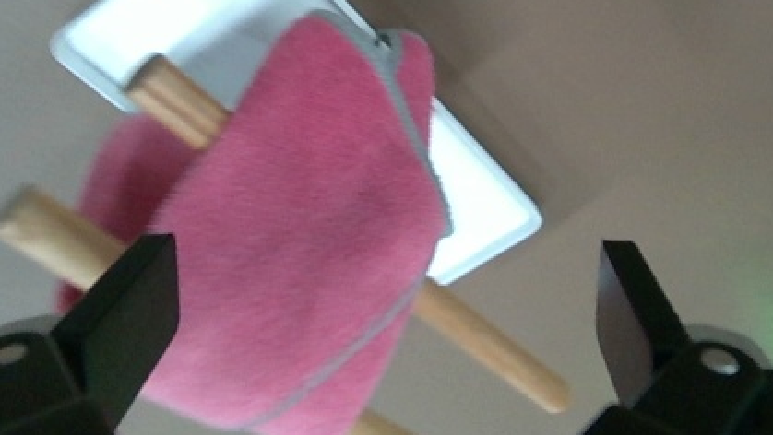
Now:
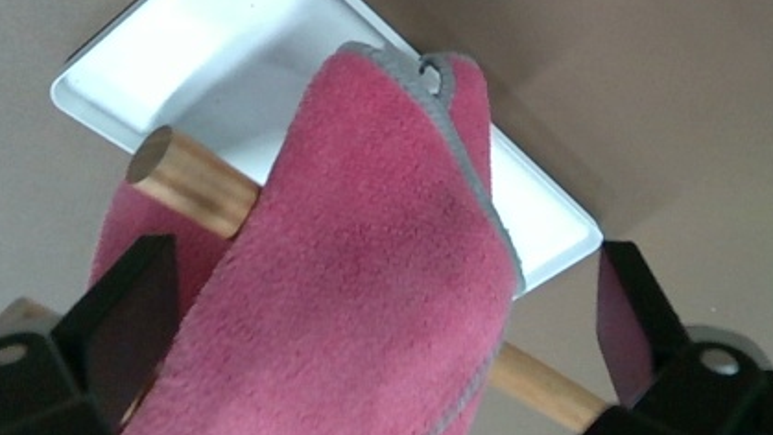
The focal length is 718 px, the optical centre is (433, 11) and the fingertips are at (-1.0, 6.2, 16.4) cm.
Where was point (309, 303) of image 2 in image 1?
[263, 207]
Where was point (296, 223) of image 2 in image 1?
[257, 141]
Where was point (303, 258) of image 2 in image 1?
[261, 170]
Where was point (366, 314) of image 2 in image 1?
[311, 224]
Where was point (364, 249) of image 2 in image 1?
[312, 170]
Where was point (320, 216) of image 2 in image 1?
[277, 138]
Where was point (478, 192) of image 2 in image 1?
[414, 140]
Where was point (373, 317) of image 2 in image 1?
[316, 227]
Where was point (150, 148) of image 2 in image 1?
[142, 67]
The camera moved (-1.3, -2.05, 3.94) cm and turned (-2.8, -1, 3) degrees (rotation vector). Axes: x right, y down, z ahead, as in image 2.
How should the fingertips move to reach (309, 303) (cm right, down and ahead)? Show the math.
Match in image 1: (263, 207)
Lens distortion: small
Without the rotation = (263, 207) rotated by (2.8, 1, -3) degrees = (288, 177)
Parallax in y = 177 − 303 = -126 px
Pixels from centre = 177 − 11 = 166 px
Depth = (focal length × move down − pixels from centre × move ahead) ÷ parallax = (718 × (-2.05) − 166 × 3.94) ÷ (-126) = (-1471.9 − 654.04) ÷ (-126) = -2125.94 ÷ (-126) = 16.9 cm
Right of the camera = (x − centre x) × depth ÷ focal length = (309 − 433) × 16.9 ÷ 718 = -2.9 cm
Down from the camera = (y − centre y) × depth ÷ focal length = (303 − 11) × 16.9 ÷ 718 = 6.9 cm
From the fingertips = (right, down, depth) − fingertips = (-2.9, 6.9, 16.9) − (-1.0, 6.2, 16.4) = (-1.9, 0.7, 0.5) cm
Between the fingers? yes
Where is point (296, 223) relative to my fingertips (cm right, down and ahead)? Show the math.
Match in image 1: (257, 141)
Lens distortion: small
Without the rotation = (257, 141) rotated by (2.8, 1, -3) degrees = (278, 113)
Parallax in y = 113 − 223 = -110 px
Pixels from centre = 113 − 11 = 102 px
Depth = (focal length × move down − pixels from centre × move ahead) ÷ parallax = (718 × (-2.05) − 102 × 3.94) ÷ (-110) = (-1471.9 − 401.88) ÷ (-110) = -1873.78 ÷ (-110) = 17.0 cm
Right of the camera = (x − centre x) × depth ÷ focal length = (296 − 433) × 17.0 ÷ 718 = -3.2 cm
Down from the camera = (y − centre y) × depth ÷ focal length = (223 − 11) × 17.0 ÷ 718 = 5.0 cm
From the fingertips = (right, down, depth) − fingertips = (-3.2, 5.0, 17.0) − (-1.0, 6.2, 16.4) = (-2.2, -1.2, 0.6) cm
Between the fingers? maybe
